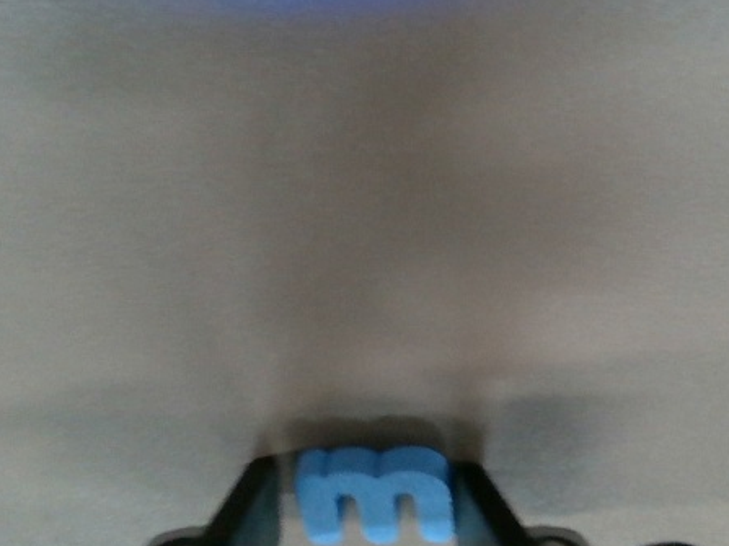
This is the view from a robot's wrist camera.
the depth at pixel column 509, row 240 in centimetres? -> 11.6 centimetres
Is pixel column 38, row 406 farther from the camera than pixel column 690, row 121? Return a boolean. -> true
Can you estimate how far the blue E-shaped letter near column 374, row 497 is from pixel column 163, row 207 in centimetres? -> 7.5 centimetres
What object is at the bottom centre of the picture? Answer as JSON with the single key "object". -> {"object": "blue letter, shaped like an m or a turned E"}
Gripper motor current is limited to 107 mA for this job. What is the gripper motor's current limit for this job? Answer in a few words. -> 107 mA
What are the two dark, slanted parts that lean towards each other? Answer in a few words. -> the gripper's fingers
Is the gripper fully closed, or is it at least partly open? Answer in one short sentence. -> The gripper is partly open, with space between its two sides.
